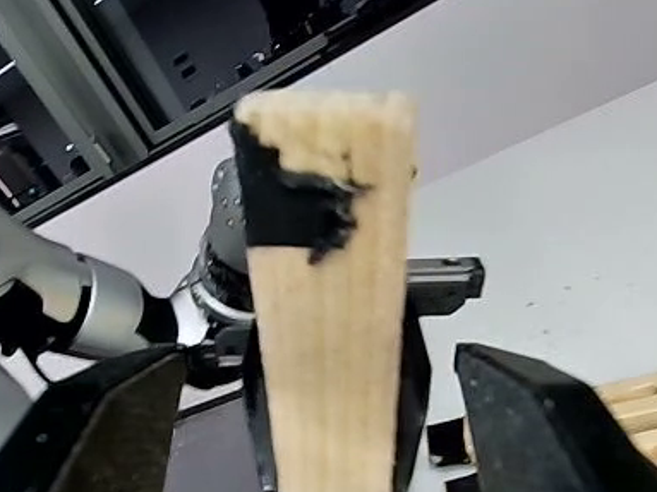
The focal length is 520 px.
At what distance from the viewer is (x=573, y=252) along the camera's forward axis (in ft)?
1.611

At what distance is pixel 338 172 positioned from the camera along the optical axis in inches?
3.16

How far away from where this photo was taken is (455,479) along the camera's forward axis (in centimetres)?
31.5

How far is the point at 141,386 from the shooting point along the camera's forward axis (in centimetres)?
8.1

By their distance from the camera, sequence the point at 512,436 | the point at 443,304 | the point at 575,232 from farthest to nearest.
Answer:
the point at 575,232 → the point at 443,304 → the point at 512,436

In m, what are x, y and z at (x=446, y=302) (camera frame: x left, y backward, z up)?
(-0.047, -0.205, -0.023)

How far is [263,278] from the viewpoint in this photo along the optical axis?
0.283 feet

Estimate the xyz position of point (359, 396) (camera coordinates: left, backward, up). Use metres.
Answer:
(-0.006, -0.096, -0.029)

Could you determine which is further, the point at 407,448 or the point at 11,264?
the point at 11,264

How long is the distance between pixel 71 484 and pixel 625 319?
412mm

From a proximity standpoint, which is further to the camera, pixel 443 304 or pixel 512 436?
pixel 443 304

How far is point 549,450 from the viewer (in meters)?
0.064

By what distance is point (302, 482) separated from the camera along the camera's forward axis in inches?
4.34

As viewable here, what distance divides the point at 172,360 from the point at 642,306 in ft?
1.295

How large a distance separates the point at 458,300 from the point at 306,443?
0.119 m

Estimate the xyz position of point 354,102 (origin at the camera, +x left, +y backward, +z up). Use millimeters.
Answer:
(-4, -80, 21)

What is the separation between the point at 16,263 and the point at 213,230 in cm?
11.9

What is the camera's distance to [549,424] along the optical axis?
0.066 metres

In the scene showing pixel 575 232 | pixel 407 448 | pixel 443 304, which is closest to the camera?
pixel 407 448

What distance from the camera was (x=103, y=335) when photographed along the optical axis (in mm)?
355

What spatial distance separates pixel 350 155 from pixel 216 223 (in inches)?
10.25

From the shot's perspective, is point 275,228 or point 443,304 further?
point 443,304
